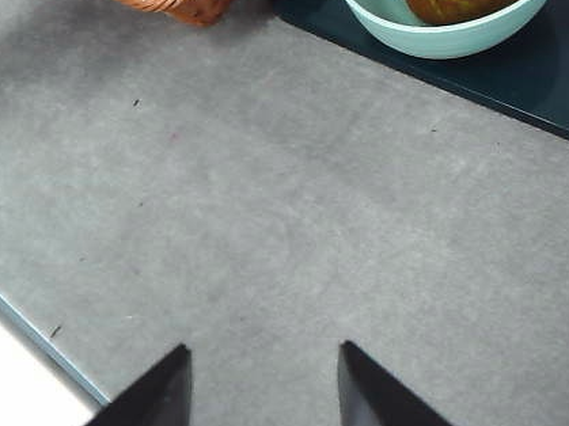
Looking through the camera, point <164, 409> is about 9.6 centimeters away.
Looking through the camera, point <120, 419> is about 8.9 centimeters away.
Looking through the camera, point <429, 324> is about 30.5 centimeters away.
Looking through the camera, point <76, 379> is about 35.3 centimeters away.
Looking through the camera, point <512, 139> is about 32.9 centimeters away.
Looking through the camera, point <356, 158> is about 35.1 centimeters away.
